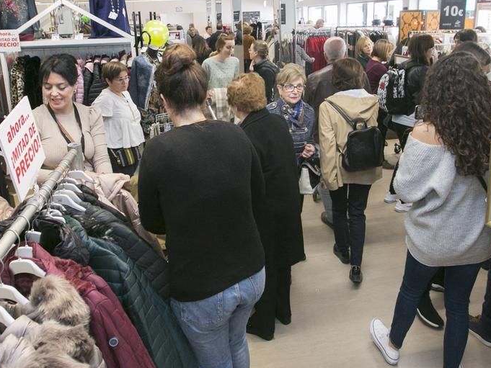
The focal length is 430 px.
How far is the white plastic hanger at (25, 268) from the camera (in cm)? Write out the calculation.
Edge pixels: (9, 268), (45, 272)
True span ≈ 9.7 cm
Span in the image = sqrt((45 - 9)^2 + (272 - 268)^2) = 36 px
Distance = focal length * true span / span in the image = 430 * 9.7 / 36 = 115.9 cm
